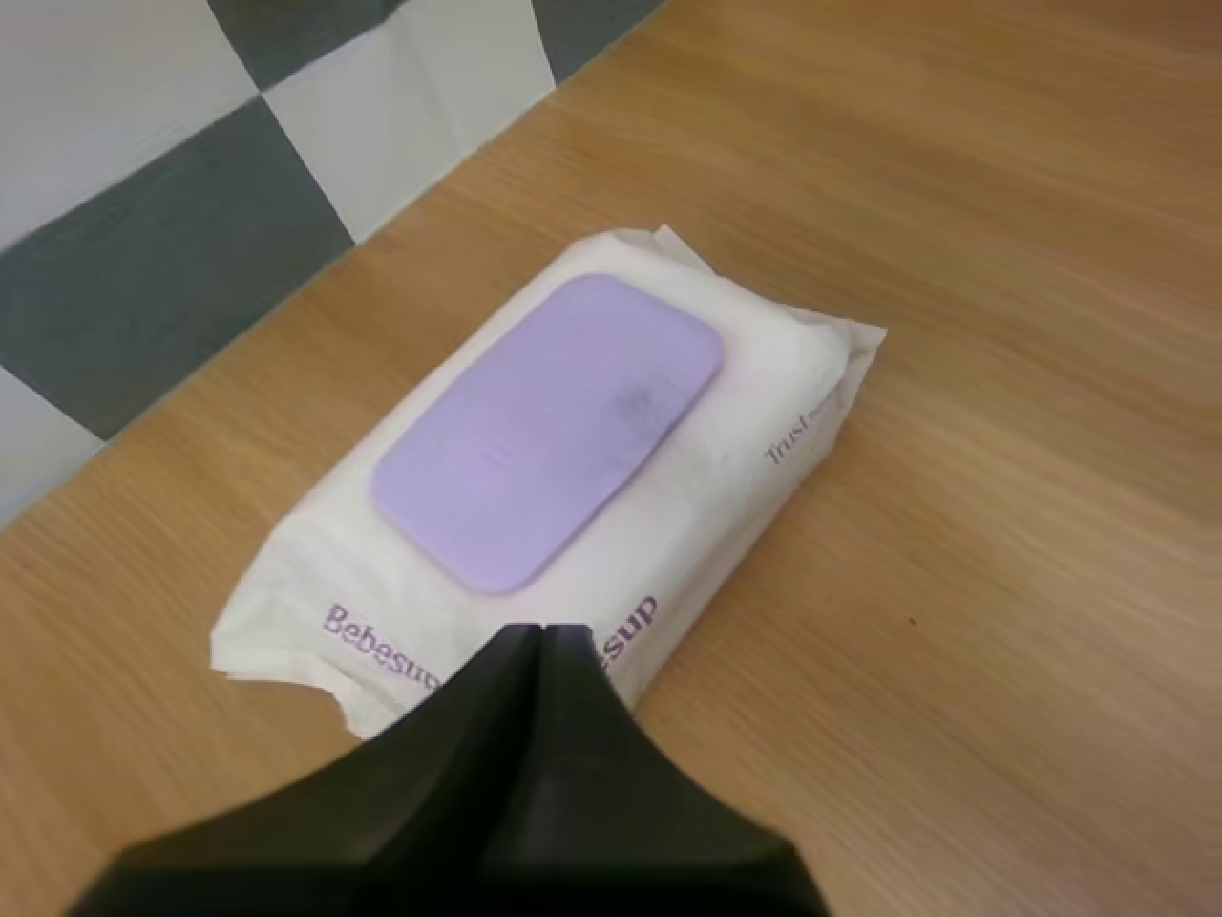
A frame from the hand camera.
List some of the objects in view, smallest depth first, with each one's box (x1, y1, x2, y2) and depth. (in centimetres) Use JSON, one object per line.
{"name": "white wet wipes pack", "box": [212, 227, 884, 737], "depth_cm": 21.5}
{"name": "black and white checkerboard", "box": [0, 0, 661, 525], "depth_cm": 30.9}

